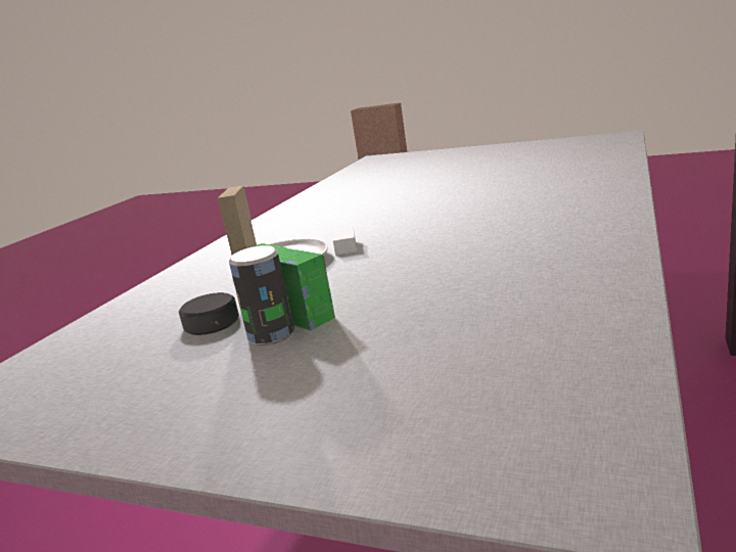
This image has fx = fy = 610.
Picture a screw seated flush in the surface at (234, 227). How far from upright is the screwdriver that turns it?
90°
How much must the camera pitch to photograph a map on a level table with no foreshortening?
70°
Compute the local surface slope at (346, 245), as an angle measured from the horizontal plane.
90°
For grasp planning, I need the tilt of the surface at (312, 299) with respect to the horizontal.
90°
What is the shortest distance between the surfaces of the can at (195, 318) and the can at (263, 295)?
2 inches
